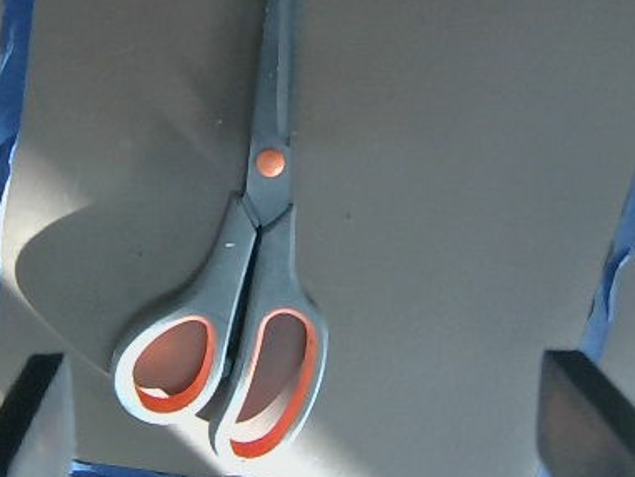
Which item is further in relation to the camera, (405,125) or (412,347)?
(412,347)

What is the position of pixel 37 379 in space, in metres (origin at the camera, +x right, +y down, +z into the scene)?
(-0.048, 0.024, 0.132)

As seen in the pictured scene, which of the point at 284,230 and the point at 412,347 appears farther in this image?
the point at 412,347

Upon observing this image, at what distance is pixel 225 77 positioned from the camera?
0.26 m

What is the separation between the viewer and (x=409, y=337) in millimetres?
307

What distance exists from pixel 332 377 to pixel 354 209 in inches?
2.69

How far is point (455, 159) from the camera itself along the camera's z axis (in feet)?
0.94

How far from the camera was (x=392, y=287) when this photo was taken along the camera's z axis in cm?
29.9

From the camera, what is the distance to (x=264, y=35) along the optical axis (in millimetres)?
259

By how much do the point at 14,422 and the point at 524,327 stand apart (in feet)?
0.76

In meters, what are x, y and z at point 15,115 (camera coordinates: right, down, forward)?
(-0.104, -0.042, 0.258)

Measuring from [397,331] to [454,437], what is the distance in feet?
0.17

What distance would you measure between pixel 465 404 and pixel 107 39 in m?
0.20

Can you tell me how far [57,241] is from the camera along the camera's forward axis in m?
0.28

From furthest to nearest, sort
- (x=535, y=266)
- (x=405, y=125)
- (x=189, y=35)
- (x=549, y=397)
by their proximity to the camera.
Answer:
(x=535, y=266) → (x=405, y=125) → (x=189, y=35) → (x=549, y=397)

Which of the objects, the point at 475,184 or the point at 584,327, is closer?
the point at 475,184

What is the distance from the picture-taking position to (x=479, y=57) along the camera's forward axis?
27.4cm

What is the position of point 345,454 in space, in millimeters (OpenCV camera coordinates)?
(11, 86, 321)

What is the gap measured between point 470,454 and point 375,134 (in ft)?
0.46

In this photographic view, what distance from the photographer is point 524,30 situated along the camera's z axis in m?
0.27

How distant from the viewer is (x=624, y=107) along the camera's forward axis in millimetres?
288

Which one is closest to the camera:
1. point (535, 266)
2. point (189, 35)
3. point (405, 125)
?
point (189, 35)
